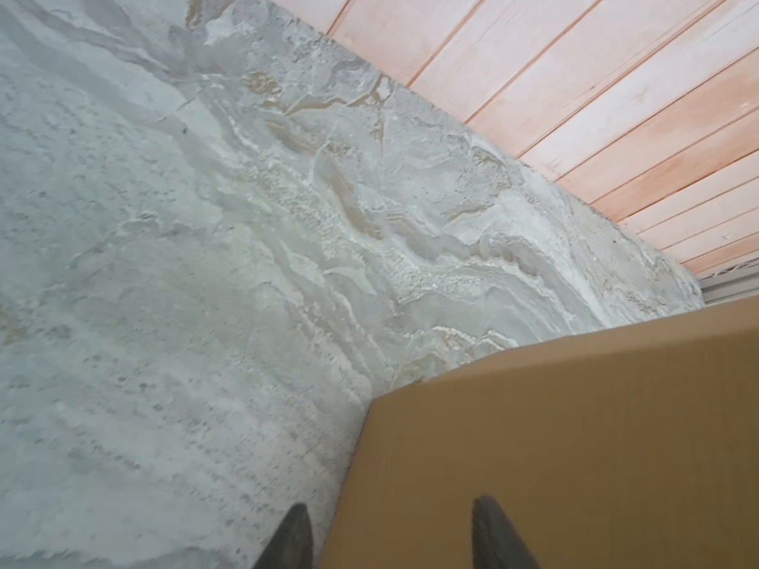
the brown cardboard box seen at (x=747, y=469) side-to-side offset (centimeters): right 7.8
